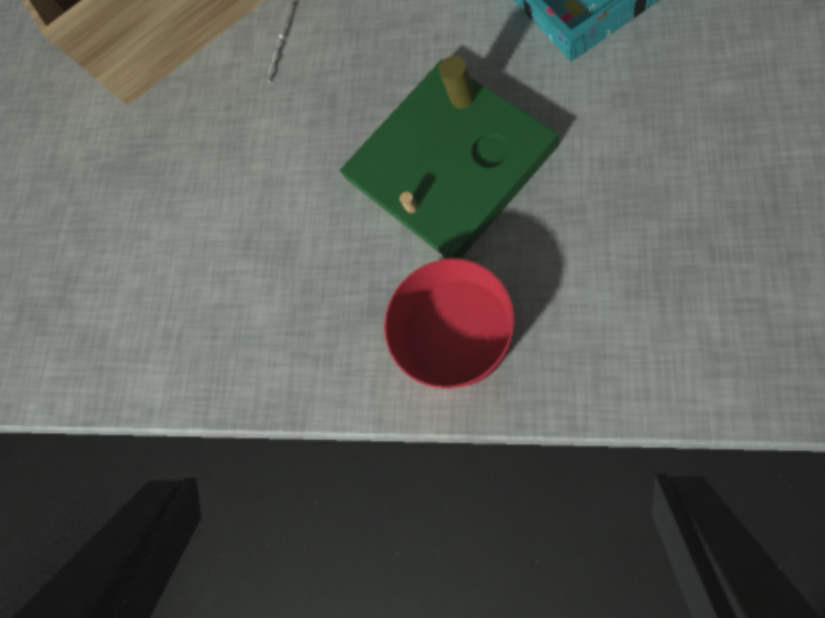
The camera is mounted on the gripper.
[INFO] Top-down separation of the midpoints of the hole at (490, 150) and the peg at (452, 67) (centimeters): 4.4 cm
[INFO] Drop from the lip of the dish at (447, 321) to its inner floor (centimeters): 2.4 cm
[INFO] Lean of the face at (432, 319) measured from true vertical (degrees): 90°
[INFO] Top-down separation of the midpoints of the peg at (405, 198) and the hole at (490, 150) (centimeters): 6.0 cm
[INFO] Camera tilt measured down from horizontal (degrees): 68°
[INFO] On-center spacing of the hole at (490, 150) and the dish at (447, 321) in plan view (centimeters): 11.4 cm
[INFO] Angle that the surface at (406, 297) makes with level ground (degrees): 79°
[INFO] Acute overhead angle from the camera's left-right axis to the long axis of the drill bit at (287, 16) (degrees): 79°
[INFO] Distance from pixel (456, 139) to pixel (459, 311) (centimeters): 11.0 cm
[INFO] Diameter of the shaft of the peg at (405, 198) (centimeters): 0.8 cm
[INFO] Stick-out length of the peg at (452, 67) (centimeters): 3.4 cm
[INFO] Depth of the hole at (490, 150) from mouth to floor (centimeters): 0.4 cm
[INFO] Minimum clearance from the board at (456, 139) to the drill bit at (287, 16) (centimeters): 10.0 cm
